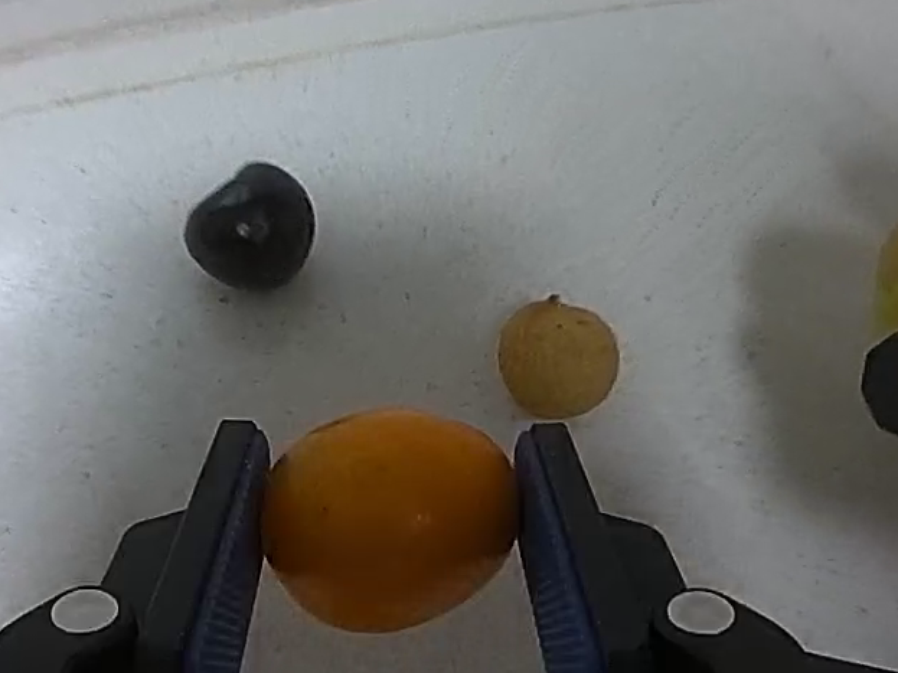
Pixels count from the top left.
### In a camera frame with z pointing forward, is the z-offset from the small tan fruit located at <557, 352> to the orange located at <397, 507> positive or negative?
negative

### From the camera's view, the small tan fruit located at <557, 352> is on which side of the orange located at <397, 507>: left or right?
right

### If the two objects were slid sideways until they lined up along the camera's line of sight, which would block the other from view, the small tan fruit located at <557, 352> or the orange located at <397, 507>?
the orange

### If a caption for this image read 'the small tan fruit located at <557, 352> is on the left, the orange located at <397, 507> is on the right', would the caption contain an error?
yes

